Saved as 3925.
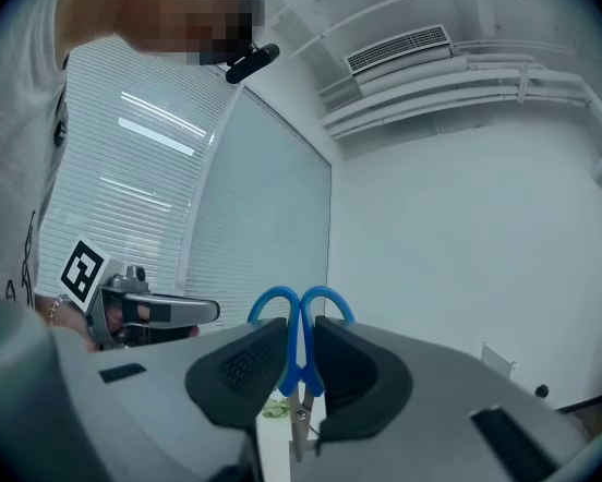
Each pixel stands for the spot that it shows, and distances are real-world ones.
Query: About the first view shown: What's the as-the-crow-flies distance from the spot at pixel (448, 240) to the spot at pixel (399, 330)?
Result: approx. 0.76 metres
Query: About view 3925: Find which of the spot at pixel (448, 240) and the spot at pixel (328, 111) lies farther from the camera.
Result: the spot at pixel (328, 111)
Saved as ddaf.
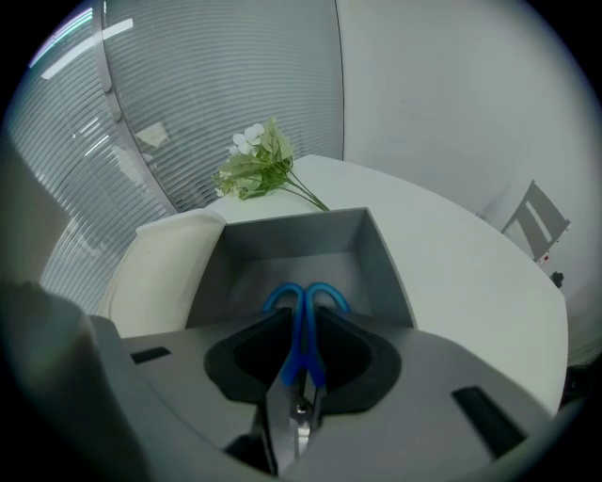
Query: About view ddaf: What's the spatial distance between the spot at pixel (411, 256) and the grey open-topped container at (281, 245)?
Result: approx. 0.15 metres
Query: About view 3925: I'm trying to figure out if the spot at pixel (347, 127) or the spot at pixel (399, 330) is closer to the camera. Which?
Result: the spot at pixel (399, 330)
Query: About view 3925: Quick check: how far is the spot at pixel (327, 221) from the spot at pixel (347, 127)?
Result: approx. 0.96 metres
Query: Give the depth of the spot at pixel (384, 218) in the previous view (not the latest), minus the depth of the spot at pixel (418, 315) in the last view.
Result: 1.24 metres
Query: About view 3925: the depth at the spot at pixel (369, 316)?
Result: approx. 1.21 metres
